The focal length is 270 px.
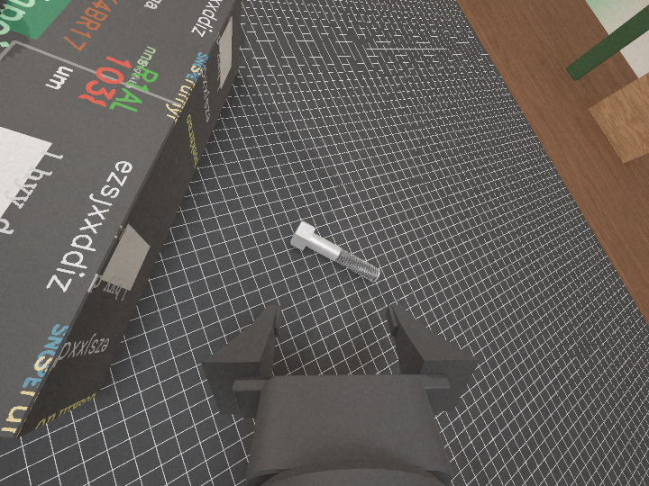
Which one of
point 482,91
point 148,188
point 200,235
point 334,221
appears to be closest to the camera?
point 148,188

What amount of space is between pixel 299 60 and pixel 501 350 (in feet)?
1.09

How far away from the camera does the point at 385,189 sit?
251 mm

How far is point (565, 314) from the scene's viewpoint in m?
0.28

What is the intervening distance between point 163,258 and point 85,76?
0.330ft

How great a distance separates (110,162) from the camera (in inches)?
4.73

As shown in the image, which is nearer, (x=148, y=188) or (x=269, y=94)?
(x=148, y=188)

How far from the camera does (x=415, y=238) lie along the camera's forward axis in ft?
0.81

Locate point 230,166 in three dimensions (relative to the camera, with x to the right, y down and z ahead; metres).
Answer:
(-0.073, -0.059, 0.206)

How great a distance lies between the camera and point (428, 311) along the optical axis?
0.23m

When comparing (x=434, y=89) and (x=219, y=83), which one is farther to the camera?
(x=434, y=89)

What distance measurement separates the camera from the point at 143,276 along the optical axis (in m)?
0.16

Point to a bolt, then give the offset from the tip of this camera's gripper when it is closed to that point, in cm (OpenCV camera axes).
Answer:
(332, 251), offset (0.0, -3.2, 4.3)

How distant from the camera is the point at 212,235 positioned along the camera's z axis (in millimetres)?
187

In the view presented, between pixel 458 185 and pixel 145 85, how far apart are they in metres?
0.28

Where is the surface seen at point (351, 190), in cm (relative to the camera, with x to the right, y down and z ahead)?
(2.4, -4.7, 23.8)

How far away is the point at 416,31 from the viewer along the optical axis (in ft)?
1.13

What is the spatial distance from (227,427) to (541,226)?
0.37 m
